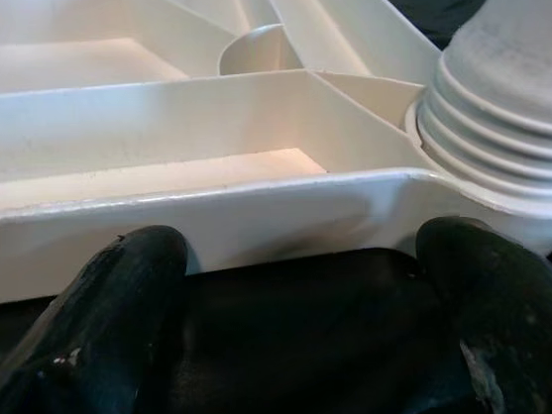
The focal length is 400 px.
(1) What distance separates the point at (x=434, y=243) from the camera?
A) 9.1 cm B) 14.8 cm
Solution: A)
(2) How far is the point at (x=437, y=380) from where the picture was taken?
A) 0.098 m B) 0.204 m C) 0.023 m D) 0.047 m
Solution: A)
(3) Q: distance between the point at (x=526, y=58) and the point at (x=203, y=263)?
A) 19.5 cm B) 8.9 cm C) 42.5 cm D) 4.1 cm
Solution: B)
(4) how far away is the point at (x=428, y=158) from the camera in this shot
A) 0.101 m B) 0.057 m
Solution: A)
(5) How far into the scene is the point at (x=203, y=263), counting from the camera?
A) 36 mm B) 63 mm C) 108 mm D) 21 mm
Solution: C)
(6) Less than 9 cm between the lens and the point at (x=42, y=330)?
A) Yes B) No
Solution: A)
